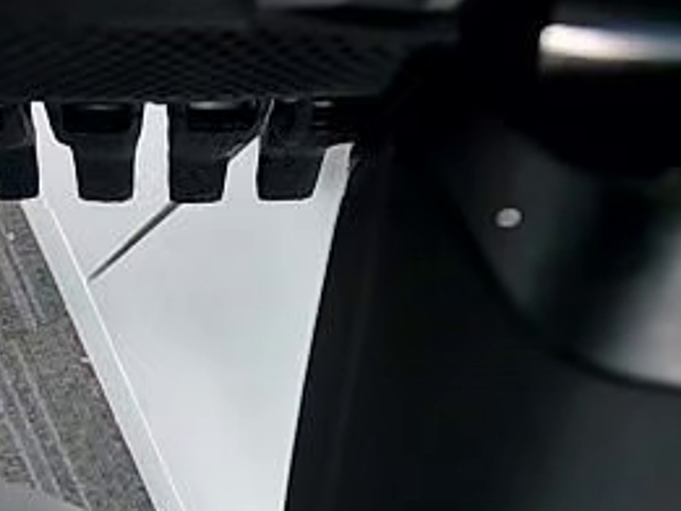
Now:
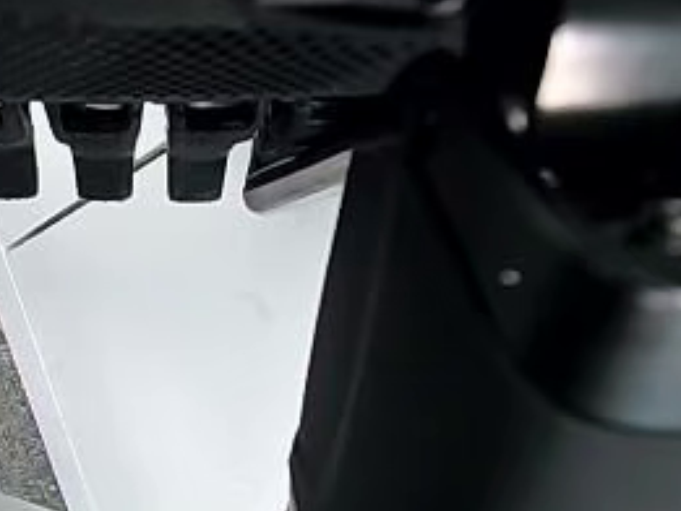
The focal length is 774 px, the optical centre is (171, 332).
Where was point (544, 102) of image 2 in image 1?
moved
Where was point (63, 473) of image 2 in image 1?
[165, 509]
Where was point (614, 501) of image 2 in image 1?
on the gripper
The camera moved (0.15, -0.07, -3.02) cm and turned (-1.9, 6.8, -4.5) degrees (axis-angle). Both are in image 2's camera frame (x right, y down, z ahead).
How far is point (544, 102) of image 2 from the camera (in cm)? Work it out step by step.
Same point in image 1: it moved, so can't triangulate
Estimated depth ≈ 4.7 cm
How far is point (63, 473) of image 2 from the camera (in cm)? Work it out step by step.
Same point in image 1: (165, 509)
Lens distortion: small
Without the rotation = (165, 509) rotated by (1.9, -6.8, 4.5) degrees = (60, 479)
Disparity in y = 479 - 473 = 6 px, too small to triangulate
Estimated depth ≈ 62.4 cm
